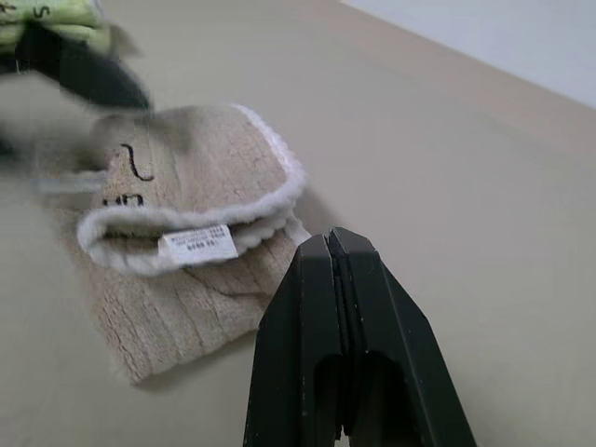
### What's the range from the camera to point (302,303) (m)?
0.065

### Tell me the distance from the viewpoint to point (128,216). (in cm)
12.6

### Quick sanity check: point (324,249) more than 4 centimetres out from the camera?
Yep

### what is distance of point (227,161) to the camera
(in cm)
17.7

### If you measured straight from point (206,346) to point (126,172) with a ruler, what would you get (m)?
0.087

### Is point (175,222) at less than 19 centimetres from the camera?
Yep

